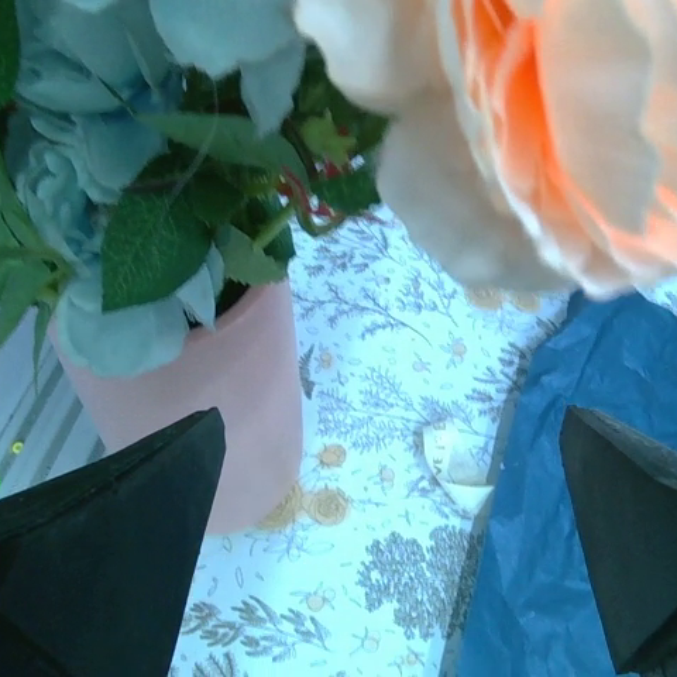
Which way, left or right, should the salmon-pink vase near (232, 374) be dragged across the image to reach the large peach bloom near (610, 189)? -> right
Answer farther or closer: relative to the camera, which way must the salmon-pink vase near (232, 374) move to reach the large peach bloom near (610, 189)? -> closer
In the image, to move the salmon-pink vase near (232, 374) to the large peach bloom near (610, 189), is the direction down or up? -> up
